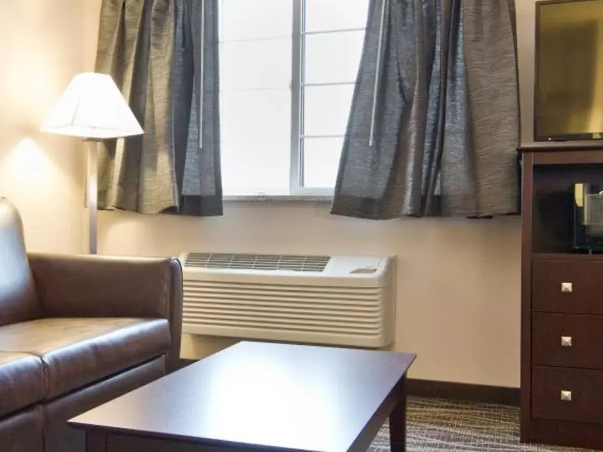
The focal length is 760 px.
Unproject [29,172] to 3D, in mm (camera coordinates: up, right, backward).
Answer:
(252, -1269, -3408)

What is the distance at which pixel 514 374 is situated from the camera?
11.0 feet

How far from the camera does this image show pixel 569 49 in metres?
2.89

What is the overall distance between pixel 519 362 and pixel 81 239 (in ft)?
7.16

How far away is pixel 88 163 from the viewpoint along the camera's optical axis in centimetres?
350

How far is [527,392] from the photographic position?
279cm

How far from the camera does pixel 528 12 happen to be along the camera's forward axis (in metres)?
3.29

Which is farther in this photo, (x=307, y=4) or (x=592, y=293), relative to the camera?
(x=307, y=4)

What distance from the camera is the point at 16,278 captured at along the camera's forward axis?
2647 mm

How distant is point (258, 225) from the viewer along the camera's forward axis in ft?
12.0

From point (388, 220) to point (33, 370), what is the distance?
1.96 m

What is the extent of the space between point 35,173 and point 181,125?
28.5 inches

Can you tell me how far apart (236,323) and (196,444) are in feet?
6.95

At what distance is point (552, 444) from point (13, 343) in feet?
6.14

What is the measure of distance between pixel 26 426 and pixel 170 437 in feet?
2.39

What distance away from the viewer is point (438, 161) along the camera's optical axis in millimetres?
3264

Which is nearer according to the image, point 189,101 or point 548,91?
point 548,91

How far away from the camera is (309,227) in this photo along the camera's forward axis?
358 centimetres

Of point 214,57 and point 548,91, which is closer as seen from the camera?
point 548,91

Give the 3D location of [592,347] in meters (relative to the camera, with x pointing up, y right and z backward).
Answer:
(-0.41, 0.97, -2.72)

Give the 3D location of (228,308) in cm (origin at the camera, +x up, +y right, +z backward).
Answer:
(-38, -34, -343)
